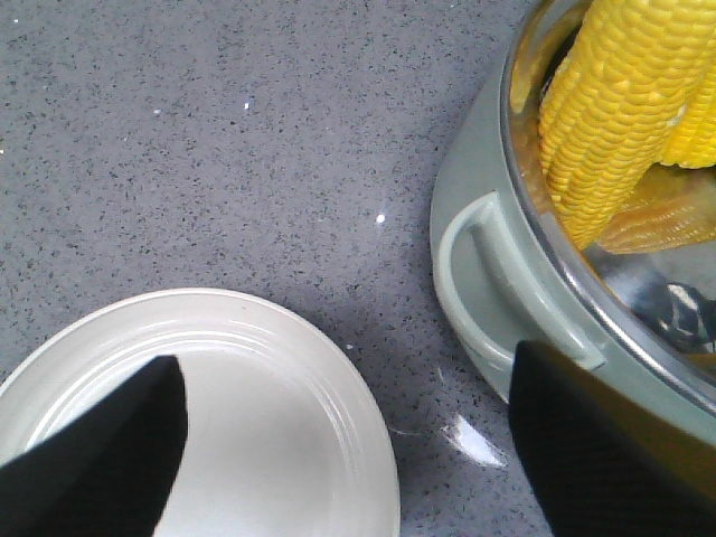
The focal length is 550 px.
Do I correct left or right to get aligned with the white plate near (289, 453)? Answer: left
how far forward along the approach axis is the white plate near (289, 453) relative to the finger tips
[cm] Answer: 11.7 cm
